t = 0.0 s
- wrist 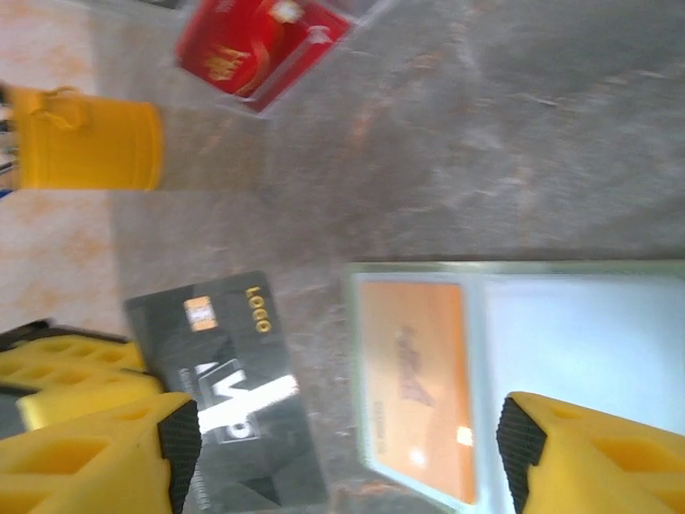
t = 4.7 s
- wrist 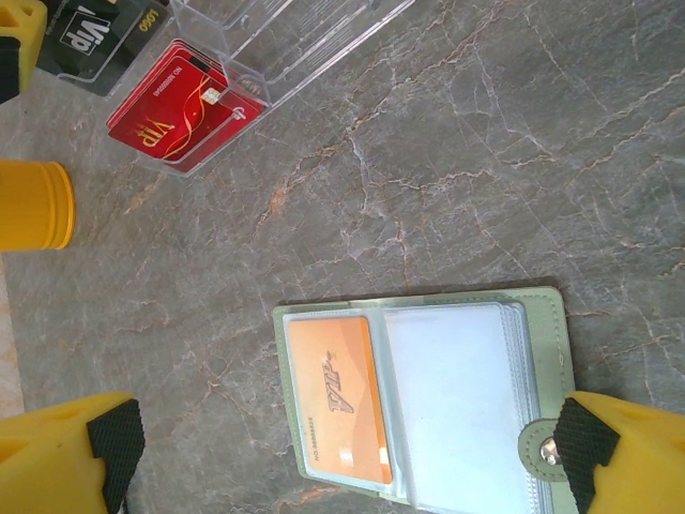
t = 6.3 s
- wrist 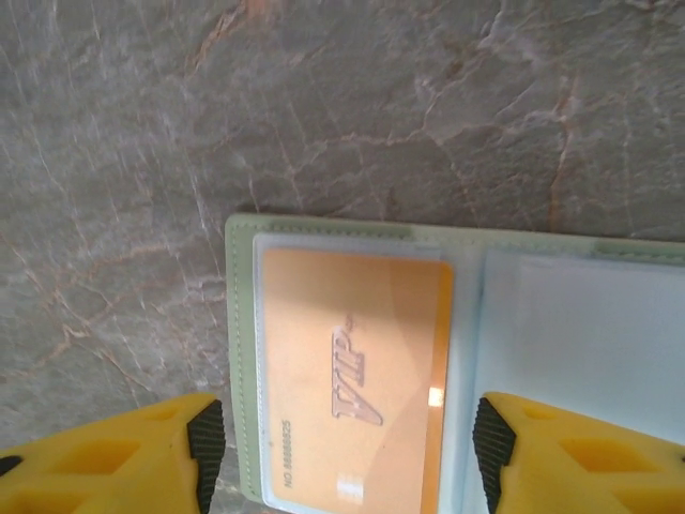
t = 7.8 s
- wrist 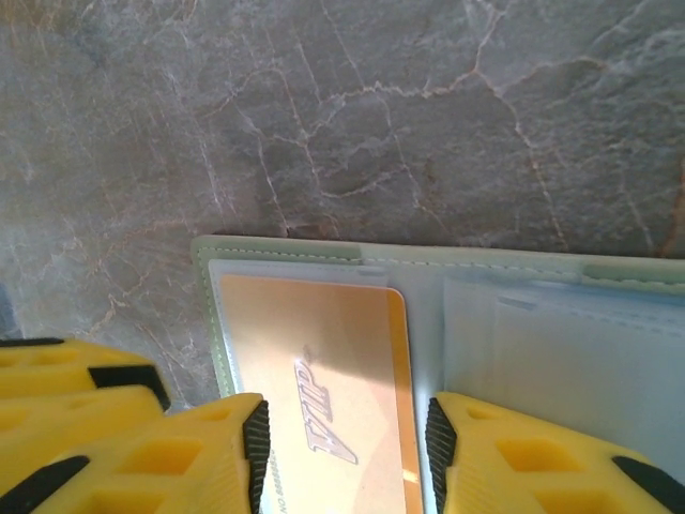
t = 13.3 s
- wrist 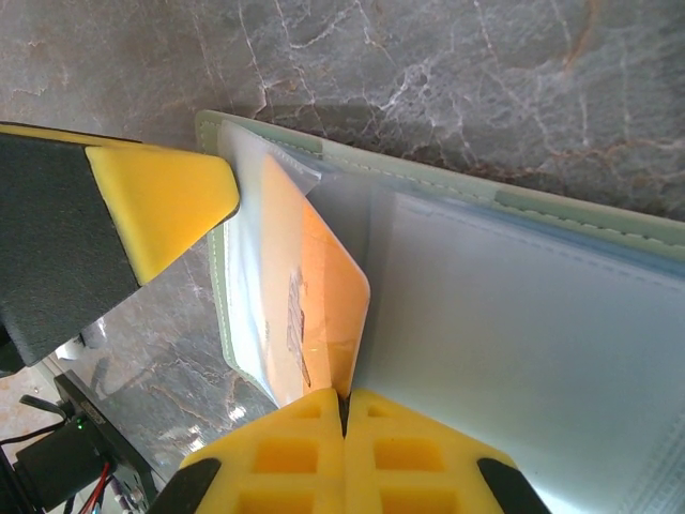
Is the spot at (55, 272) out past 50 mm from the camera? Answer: Yes
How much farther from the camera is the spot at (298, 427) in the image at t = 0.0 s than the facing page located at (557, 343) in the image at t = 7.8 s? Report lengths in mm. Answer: 68 mm
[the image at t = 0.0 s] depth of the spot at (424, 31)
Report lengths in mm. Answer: 164 mm
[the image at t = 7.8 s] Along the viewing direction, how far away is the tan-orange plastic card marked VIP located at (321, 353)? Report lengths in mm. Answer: 106 mm
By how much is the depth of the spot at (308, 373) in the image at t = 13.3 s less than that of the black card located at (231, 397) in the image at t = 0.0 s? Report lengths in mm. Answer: 32 mm
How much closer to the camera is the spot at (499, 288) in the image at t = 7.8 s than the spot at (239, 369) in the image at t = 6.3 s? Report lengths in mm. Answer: 60 mm
